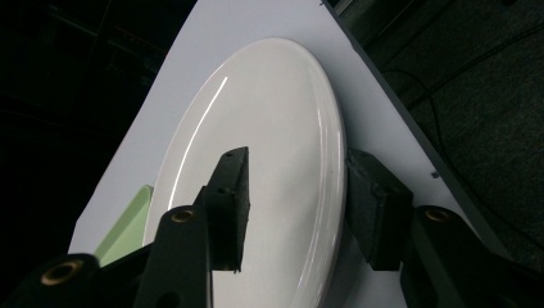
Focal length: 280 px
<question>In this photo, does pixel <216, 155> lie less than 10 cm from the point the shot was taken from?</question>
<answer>No</answer>
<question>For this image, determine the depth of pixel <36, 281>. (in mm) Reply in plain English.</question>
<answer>The distance from the camera to pixel <36, 281> is 51 mm.</answer>
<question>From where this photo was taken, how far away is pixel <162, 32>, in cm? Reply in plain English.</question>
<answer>Seen from the camera, pixel <162, 32> lies at a depth of 169.9 cm.</answer>
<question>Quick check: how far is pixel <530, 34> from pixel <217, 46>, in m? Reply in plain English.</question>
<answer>The distance of pixel <530, 34> from pixel <217, 46> is about 0.690 m.</answer>
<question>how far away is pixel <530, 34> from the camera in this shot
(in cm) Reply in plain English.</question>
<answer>Along the camera's viewing axis, pixel <530, 34> is 58.8 cm out.</answer>
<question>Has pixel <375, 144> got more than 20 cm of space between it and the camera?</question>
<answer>No</answer>
